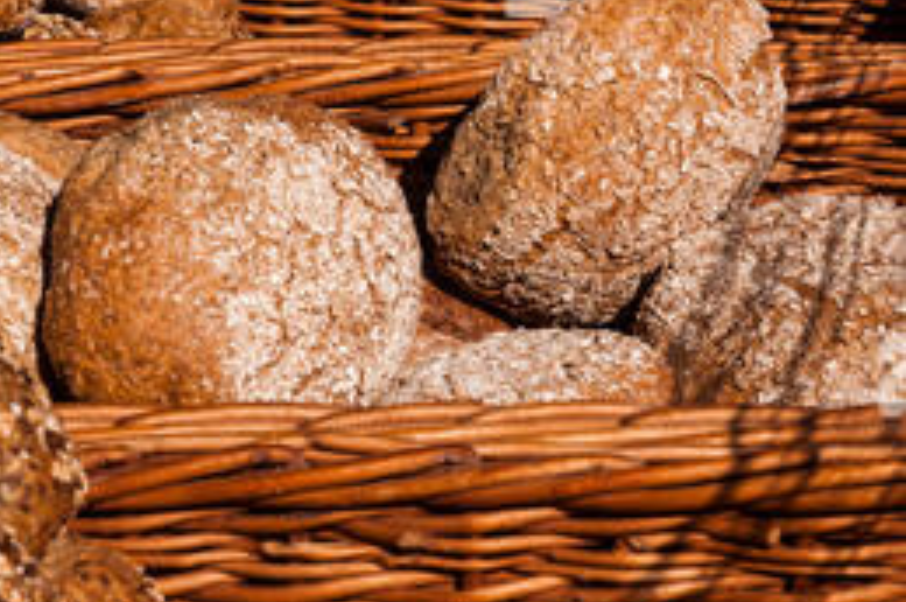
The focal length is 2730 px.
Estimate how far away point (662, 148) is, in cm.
167.5
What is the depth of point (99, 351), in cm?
154.3
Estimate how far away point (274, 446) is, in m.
1.41
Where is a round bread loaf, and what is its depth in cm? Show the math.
Pixel: (232, 260)
Opposite edges: (50, 274), (418, 250)
Size in the image = sqrt((418 - 50)^2 + (274 - 250)^2) = 369 px
Real size: about 21.0 cm
Depth = focal length * real size / size in the image = 2730 * 21.0 / 369 = 155.4 cm
